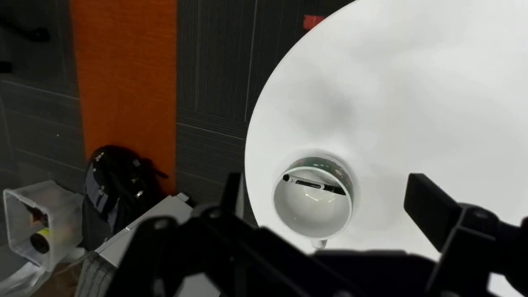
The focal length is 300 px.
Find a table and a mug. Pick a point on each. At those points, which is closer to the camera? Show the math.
Table: at (396, 102), depth ≈ 43.9 cm
Mug: at (313, 210), depth ≈ 50.8 cm
Comparison: 43.9 < 50.8
Closer: table
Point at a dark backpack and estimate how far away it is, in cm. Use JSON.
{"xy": [117, 189], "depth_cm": 149.0}
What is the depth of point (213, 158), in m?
1.435
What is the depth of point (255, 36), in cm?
119.4
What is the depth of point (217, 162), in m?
1.435
